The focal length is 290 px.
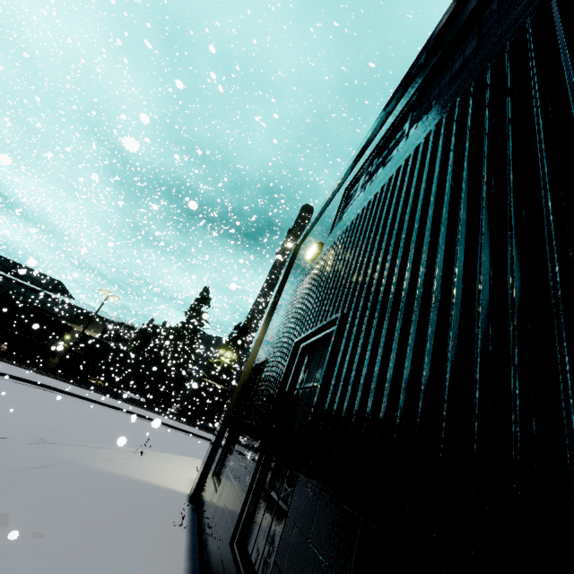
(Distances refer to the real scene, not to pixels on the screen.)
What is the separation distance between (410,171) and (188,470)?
1095 centimetres

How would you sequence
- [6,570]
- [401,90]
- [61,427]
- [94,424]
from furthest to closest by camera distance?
[94,424]
[61,427]
[401,90]
[6,570]

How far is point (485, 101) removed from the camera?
224 centimetres

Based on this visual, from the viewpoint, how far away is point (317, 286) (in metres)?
4.90

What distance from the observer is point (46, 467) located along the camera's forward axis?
5344mm

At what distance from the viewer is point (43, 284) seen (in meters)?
40.6

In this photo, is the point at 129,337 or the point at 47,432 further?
the point at 129,337

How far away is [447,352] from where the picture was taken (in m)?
1.46

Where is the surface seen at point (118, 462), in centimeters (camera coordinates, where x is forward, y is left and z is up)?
(746, 437, -456)

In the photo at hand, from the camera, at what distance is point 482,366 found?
124 cm

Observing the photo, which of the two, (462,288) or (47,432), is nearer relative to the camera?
(462,288)

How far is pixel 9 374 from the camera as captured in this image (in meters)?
15.2

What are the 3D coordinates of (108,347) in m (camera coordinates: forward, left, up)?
(30.62, 19.00, -6.46)

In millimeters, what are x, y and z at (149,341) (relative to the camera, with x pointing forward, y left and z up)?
(40438, 19397, -7645)

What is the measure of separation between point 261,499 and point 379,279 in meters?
2.92

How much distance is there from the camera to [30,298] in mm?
36906

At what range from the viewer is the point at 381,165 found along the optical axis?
16.5ft

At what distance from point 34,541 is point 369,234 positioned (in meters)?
5.24

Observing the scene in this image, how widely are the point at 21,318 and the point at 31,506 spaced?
2956 cm

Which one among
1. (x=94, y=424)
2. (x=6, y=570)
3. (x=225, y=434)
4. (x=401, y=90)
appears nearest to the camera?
(x=6, y=570)

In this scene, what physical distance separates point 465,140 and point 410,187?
2.22 ft

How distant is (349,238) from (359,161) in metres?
3.09

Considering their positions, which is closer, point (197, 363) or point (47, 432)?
point (47, 432)
